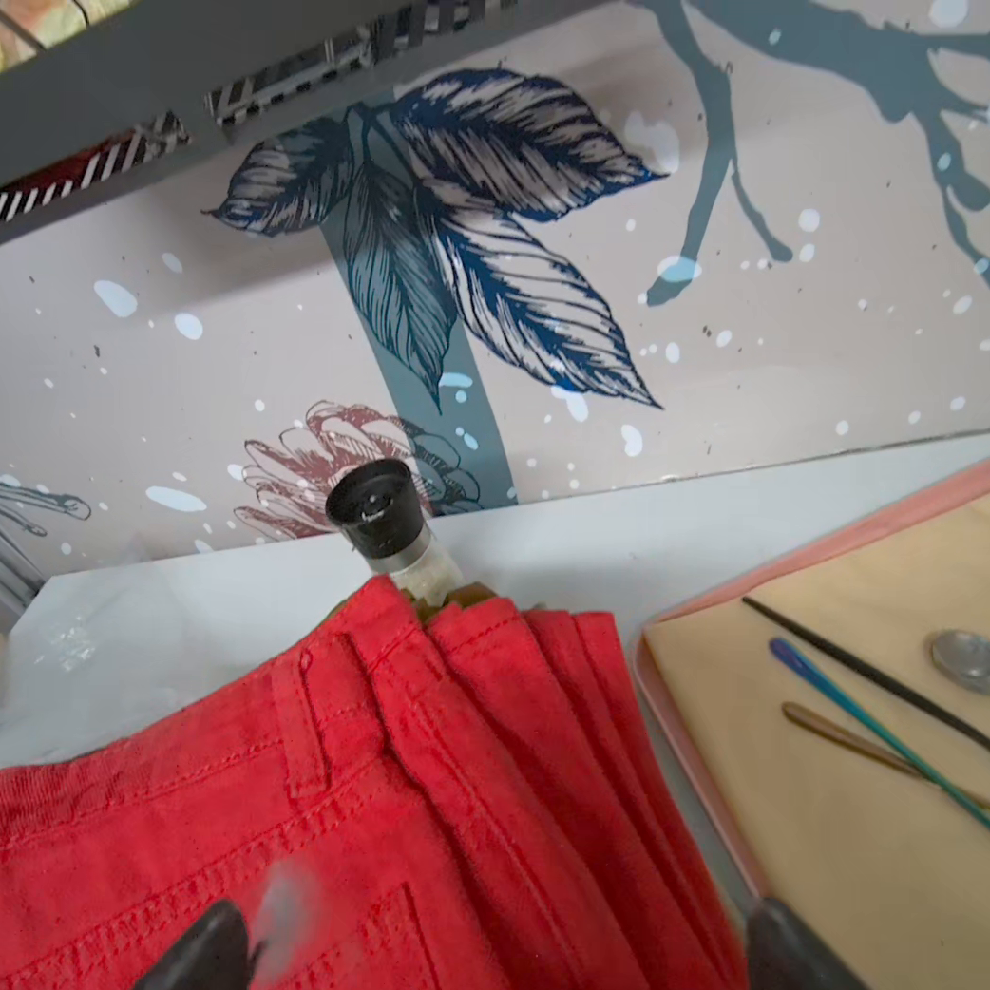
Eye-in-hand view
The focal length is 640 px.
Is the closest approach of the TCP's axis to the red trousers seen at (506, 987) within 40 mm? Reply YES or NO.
NO
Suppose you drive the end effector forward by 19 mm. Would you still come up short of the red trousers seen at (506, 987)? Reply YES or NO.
YES
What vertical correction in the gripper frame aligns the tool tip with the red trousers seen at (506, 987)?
down by 79 mm
